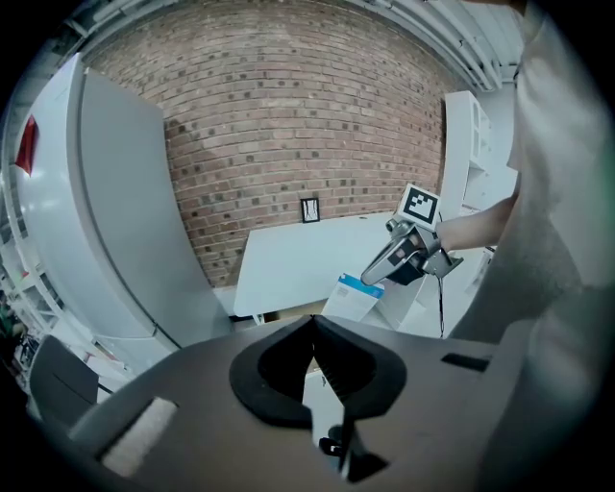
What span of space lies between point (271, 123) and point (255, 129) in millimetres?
92

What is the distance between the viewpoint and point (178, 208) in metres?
0.66

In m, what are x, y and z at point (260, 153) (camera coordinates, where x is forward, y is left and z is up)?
(0.686, 0.259, 0.483)

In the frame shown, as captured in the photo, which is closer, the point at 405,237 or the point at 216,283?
the point at 405,237

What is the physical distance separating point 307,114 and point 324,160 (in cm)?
28.4

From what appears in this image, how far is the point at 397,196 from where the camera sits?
1065 mm

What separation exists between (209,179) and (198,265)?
20.11 inches

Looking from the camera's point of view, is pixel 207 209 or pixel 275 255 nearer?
pixel 275 255

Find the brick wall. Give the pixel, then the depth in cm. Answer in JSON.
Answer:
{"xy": [289, 126], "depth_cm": 66.0}

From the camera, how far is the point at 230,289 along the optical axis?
0.96 meters

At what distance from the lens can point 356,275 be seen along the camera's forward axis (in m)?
0.26

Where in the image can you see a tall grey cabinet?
[126,222]

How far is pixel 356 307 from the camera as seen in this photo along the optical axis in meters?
0.27

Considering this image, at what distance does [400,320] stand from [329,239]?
2.690ft

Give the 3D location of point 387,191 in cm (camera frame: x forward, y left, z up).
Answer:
(101.9, -61.1, 40.3)

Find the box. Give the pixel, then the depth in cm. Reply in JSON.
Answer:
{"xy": [357, 297], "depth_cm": 26.6}

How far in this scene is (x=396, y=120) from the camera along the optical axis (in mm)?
776

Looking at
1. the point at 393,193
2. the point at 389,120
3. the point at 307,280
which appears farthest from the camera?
the point at 393,193

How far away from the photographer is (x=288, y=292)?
404 millimetres

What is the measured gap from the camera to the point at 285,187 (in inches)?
31.86
